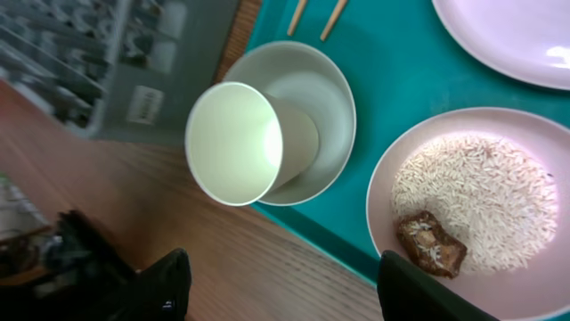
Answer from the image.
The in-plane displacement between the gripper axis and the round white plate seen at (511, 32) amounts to 144 millimeters to the right and 69 millimeters up.
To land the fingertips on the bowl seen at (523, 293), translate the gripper 139 millimeters to the right, 69 millimeters down and 48 millimeters forward.
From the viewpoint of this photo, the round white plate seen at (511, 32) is 181 millimeters away.
